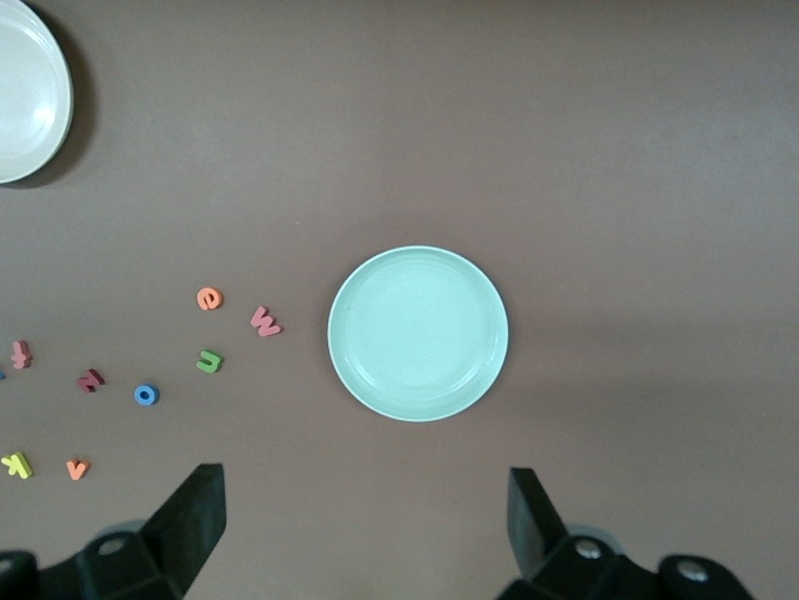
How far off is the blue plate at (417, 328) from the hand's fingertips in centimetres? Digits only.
38.9
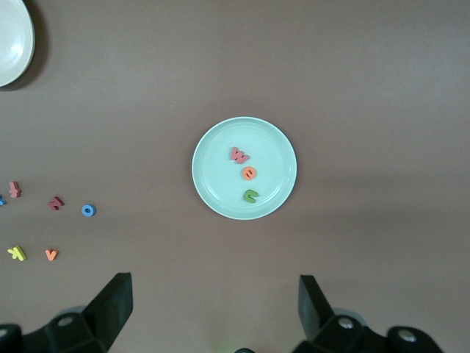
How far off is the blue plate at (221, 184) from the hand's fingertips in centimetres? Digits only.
40.5
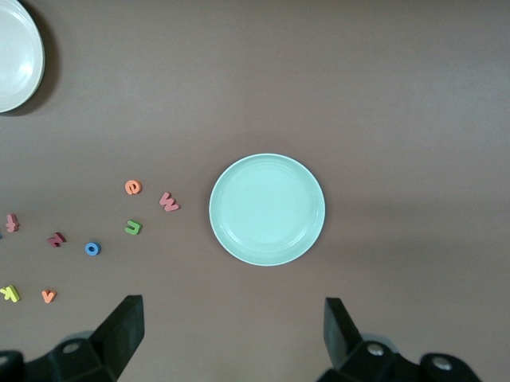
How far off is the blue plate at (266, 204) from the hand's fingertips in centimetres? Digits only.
38.6
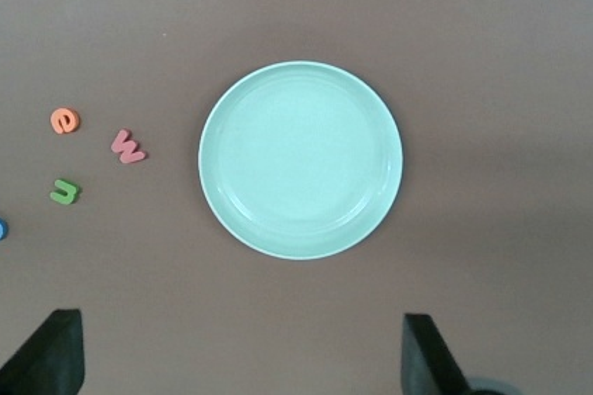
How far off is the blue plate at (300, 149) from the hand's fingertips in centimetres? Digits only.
38.6
